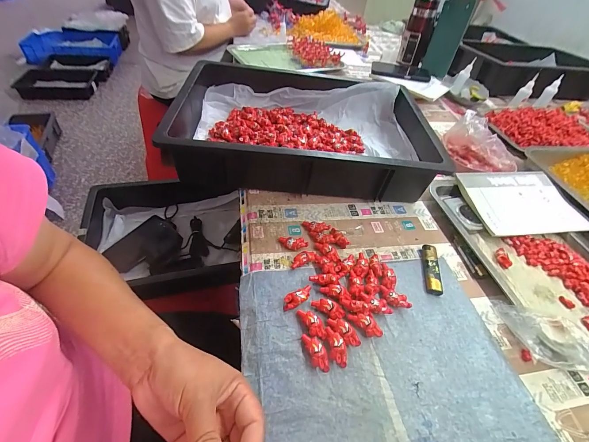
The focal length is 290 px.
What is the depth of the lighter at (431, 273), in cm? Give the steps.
Edge pixels: (427, 244), (435, 295)
True size ~ 7.4 cm
Apparent size = sqrt((435 - 427)**2 + (295 - 244)**2) = 52 px
Distance from the camera = focal length * true size / apparent size = 290 * 7.4 / 52 = 41.3 cm
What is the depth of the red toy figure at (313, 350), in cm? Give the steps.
Edge pixels: (306, 334), (323, 372)
True size ~ 4.6 cm
Apparent size = sqrt((323 - 306)**2 + (372 - 334)**2) = 42 px
Distance from the camera = focal length * true size / apparent size = 290 * 4.6 / 42 = 31.8 cm
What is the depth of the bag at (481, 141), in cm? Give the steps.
Edge pixels: (467, 110), (513, 171)
True size ~ 14.5 cm
Apparent size = sqrt((513 - 467)**2 + (171 - 110)**2) = 76 px
Distance from the camera = focal length * true size / apparent size = 290 * 14.5 / 76 = 55.3 cm
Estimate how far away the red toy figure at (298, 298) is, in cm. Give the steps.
Edge pixels: (284, 310), (310, 285)
True size ~ 4.5 cm
Apparent size = sqrt((310 - 284)**2 + (310 - 285)**2) = 36 px
Distance from the camera = focal length * true size / apparent size = 290 * 4.5 / 36 = 36.2 cm
